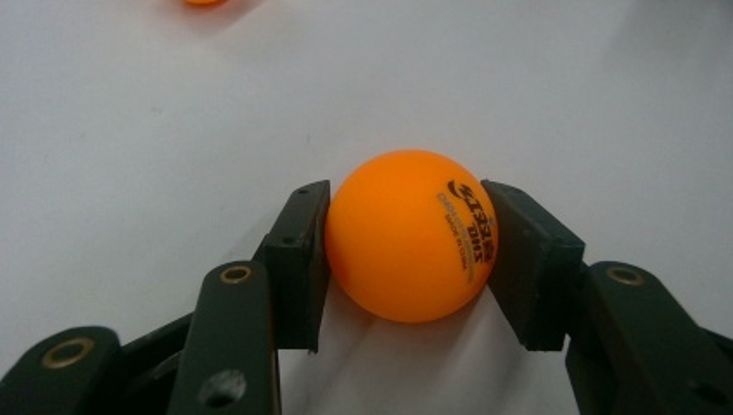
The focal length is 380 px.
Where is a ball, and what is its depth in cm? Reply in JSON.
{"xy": [410, 220], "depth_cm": 6.5}
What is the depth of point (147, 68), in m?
0.145
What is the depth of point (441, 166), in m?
0.070
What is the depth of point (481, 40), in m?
0.154
